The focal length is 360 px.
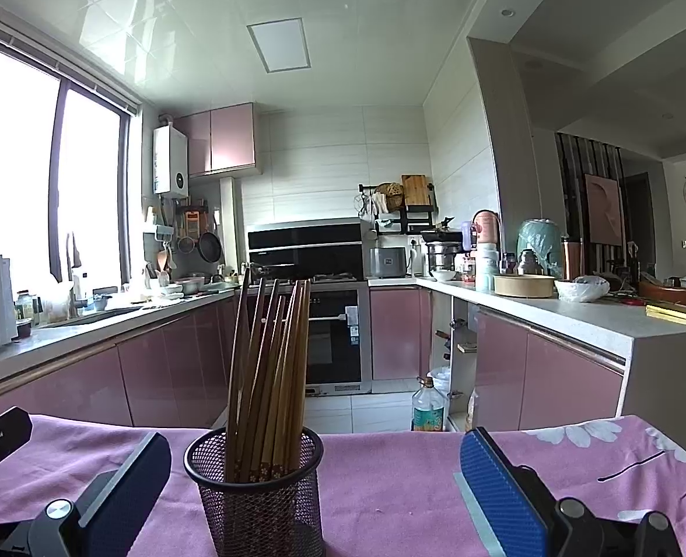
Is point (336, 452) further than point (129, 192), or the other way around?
point (129, 192)

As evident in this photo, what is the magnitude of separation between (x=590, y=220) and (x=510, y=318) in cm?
280.8

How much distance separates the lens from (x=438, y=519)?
0.770 ft

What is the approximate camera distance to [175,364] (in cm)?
140.8

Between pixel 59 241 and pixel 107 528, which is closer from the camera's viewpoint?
pixel 107 528

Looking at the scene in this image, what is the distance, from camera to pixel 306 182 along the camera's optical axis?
114.04 inches

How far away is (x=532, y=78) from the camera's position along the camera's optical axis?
2183 millimetres

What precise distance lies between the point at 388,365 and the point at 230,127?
2.185 m

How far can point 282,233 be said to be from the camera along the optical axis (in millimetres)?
2798

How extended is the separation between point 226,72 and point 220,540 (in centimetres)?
255.6

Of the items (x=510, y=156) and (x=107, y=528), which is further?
(x=510, y=156)

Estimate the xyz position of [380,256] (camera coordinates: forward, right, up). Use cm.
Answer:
(247.4, 25.6, 15.6)

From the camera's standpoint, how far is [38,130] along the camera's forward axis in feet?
3.956

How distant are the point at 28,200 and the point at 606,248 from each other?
14.679ft

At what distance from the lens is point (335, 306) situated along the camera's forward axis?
237.4cm

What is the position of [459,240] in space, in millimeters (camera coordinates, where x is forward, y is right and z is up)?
(2054, 691, 239)

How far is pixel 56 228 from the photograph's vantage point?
1.396 m
